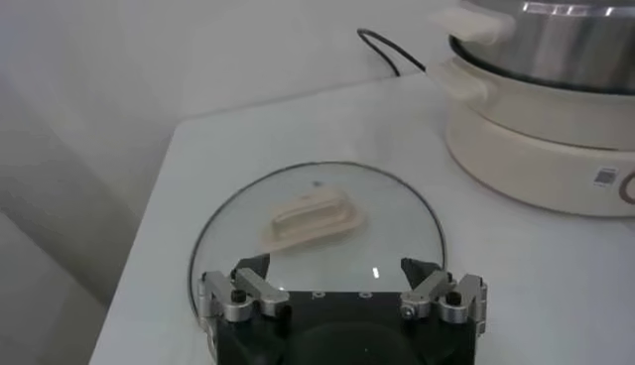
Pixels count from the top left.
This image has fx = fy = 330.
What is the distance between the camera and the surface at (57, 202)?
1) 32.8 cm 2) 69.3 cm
2

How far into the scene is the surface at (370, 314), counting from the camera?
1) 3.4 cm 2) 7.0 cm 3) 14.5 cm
3

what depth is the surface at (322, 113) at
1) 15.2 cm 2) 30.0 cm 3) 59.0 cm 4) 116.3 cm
3

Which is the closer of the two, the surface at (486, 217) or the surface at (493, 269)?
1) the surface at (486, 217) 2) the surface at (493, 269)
2

